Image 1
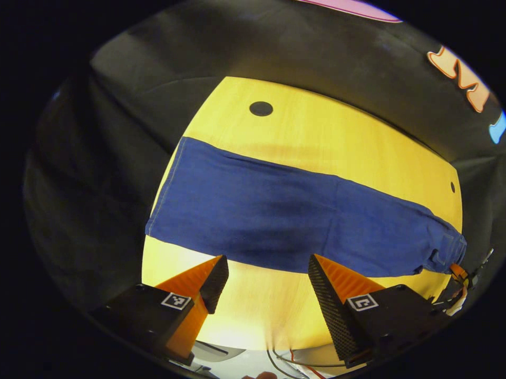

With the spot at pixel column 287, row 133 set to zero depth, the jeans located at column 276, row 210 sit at -5.5cm.
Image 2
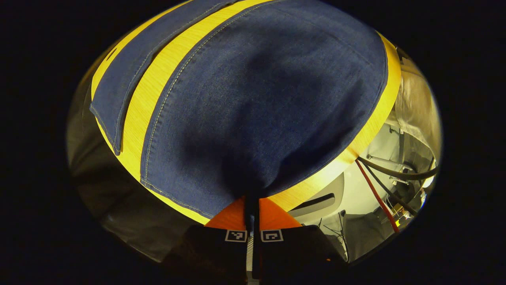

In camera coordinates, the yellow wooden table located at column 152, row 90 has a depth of 8.7cm.
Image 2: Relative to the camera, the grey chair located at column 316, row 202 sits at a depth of 21.4cm.
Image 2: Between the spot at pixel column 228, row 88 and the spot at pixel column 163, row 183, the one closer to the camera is the spot at pixel column 228, row 88.
